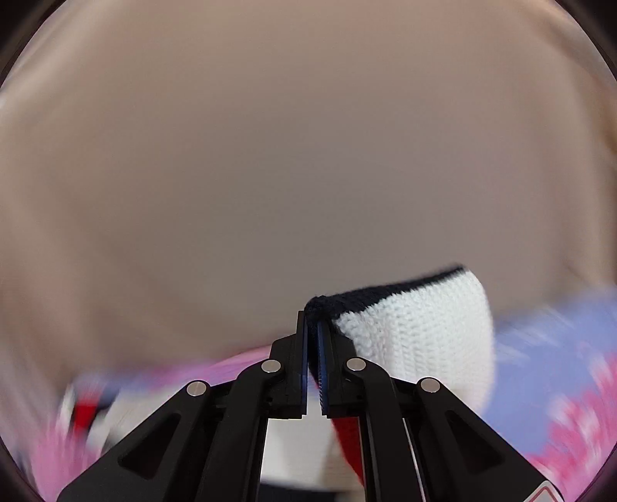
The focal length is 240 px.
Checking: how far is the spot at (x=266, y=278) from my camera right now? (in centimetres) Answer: The camera is 28.4 centimetres from the spot at (x=266, y=278).
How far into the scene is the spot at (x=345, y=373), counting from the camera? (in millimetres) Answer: Its depth is about 75 millimetres.
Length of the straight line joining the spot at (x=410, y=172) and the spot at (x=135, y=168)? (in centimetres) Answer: My estimate is 30.9 centimetres.
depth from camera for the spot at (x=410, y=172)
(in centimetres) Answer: About 21.4 centimetres.
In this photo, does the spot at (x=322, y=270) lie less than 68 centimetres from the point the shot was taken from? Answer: yep
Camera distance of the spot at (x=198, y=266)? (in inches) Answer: The depth is 11.1 inches.
